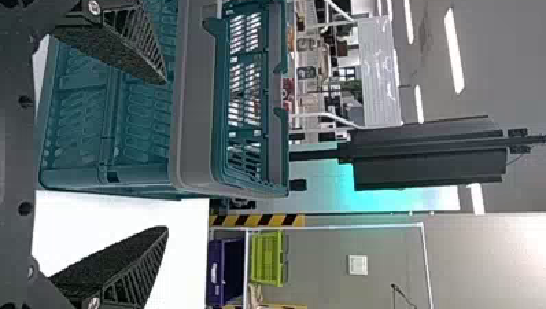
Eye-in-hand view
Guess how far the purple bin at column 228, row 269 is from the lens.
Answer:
~1.96 m
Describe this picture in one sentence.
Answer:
A sideways view past a black gripper shows a teal and grey basket on a white surface, with a room behind it holding shelves, coloured crates and ceiling lights.
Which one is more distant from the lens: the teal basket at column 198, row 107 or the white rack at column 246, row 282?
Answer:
the white rack
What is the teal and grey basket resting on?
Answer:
The basket is resting on a white surface.
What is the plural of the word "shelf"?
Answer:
The plural of "shelf" is "shelves".
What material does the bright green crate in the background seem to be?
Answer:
Plastic
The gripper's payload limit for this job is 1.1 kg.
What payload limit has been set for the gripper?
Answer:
1.1 kg
